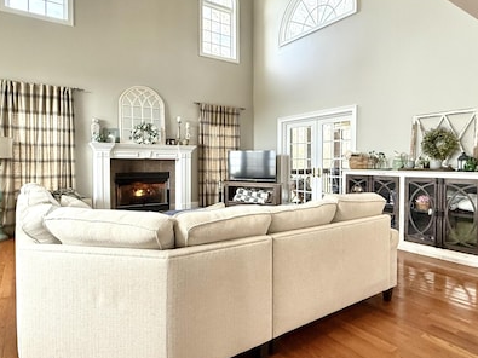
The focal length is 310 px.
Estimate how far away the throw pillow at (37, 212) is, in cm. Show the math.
Edge pixels: (37, 184), (38, 243)
True size ≈ 30.4 cm
Size in pixels = sqrt((38 - 37)^2 + (243 - 184)^2) = 59 px
Depth = focal length * true size / size in pixels = 310 * 30.4 / 59 = 159.7 cm
